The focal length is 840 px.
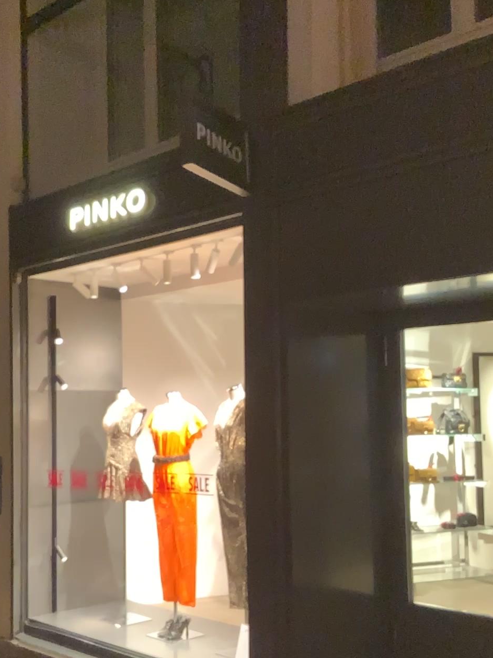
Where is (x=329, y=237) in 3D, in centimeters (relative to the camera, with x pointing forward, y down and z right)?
(439, -47, 43)

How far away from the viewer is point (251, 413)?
456 centimetres

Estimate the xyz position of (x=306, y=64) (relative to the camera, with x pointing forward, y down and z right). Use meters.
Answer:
(4.80, -1.48, 0.33)

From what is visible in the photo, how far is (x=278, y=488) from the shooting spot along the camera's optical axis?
176 inches

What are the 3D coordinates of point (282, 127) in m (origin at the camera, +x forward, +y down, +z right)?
(4.61, -1.09, 0.19)

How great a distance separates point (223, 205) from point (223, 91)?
687 mm

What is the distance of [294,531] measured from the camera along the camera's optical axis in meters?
4.46

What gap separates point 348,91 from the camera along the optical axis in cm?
432

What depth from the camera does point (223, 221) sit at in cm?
478

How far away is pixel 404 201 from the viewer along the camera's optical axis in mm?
4071

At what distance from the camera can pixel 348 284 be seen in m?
4.31

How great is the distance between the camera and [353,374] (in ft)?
16.1

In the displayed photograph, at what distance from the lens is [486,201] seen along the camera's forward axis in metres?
3.78
